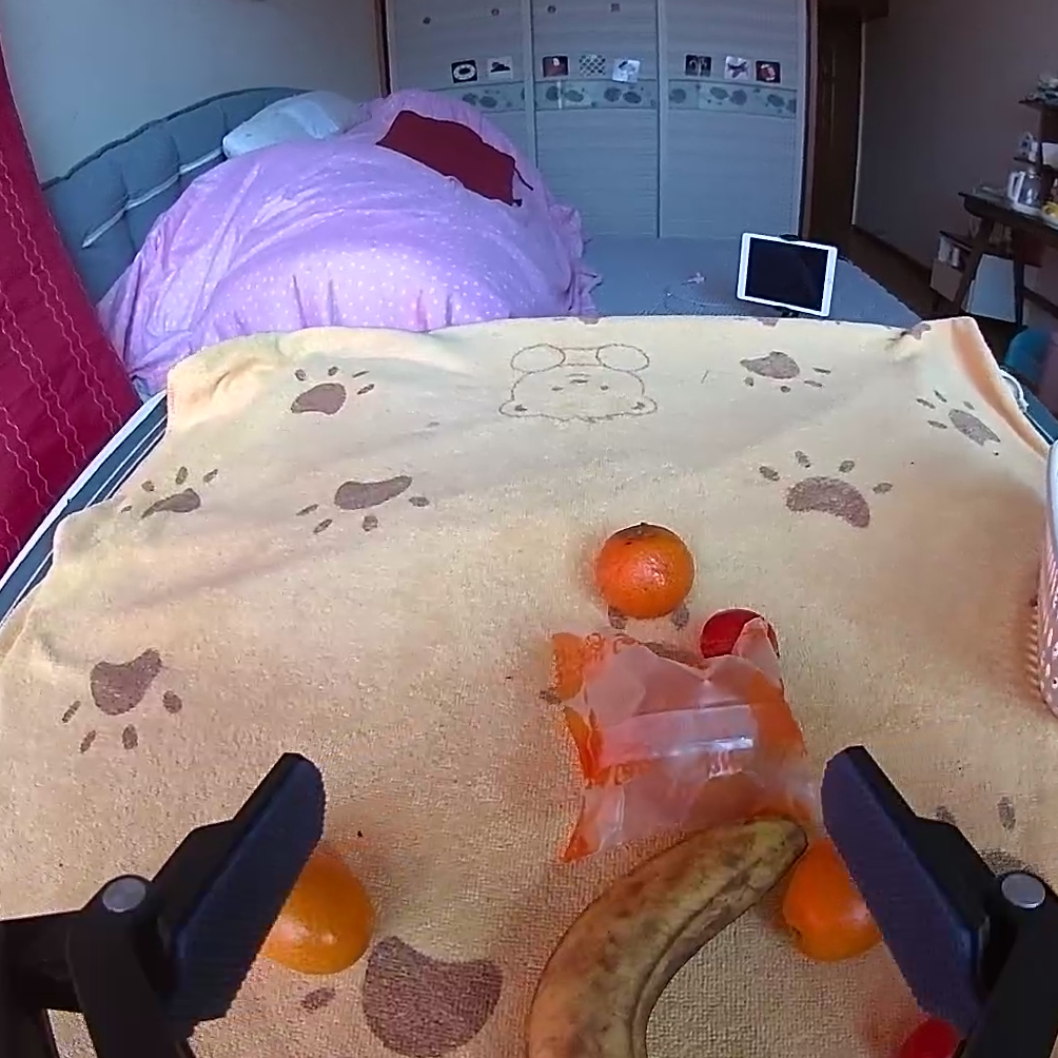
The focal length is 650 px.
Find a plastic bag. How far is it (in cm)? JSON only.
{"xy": [681, 742], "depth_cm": 17.9}
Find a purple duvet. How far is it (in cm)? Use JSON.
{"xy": [306, 233], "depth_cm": 93.9}
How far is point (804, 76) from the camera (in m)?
2.66
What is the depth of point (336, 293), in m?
0.91
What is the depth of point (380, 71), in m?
2.75
